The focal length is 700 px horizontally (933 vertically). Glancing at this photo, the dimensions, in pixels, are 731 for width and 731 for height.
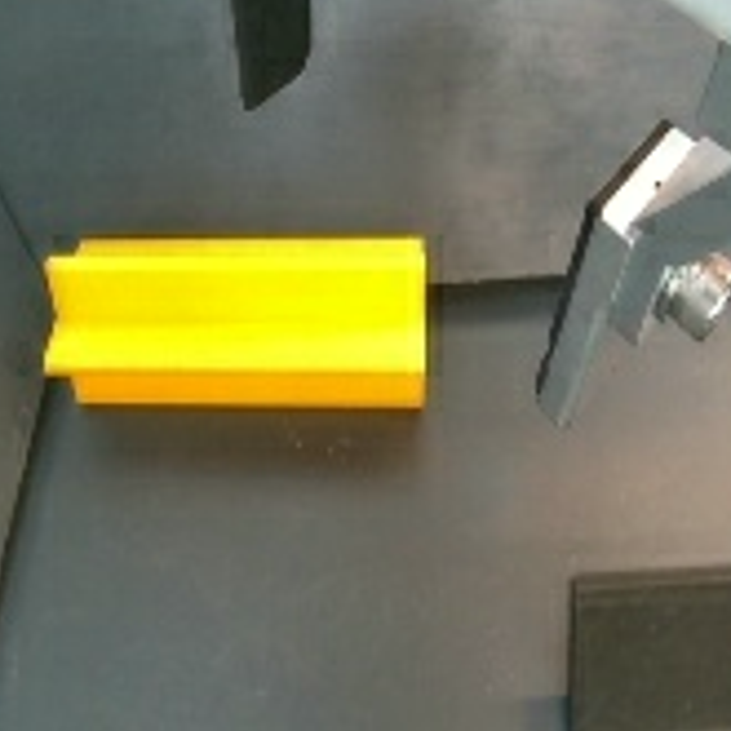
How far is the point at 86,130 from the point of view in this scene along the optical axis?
0.308 meters

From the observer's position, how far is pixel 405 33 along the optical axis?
0.303 m

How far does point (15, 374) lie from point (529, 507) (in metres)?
0.214

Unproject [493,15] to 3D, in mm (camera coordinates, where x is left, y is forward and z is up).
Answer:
(-56, 302, 115)

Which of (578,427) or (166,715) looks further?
(578,427)

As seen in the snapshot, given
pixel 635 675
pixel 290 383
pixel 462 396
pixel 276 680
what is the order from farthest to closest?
pixel 462 396
pixel 290 383
pixel 276 680
pixel 635 675

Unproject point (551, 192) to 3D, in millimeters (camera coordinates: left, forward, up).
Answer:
(-83, 309, 58)

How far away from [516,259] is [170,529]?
171mm

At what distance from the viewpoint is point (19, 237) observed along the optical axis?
309 mm

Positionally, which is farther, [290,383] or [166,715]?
[290,383]

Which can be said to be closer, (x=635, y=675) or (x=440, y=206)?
(x=635, y=675)

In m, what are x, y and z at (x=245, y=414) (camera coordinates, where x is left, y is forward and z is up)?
(0.051, 0.295, -0.015)

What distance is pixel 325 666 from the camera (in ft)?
0.805

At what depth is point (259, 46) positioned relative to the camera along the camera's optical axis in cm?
16.9

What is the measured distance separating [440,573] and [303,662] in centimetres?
5.6

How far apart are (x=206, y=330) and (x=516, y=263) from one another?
138mm

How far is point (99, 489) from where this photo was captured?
0.921 ft

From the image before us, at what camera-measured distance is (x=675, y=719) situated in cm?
22.5

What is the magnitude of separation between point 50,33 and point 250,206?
4.15 inches

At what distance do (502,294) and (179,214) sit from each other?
0.493 ft

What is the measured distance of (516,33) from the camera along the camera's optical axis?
0.993 feet

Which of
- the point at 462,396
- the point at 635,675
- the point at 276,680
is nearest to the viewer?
the point at 635,675

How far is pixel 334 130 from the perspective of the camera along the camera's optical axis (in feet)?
1.007
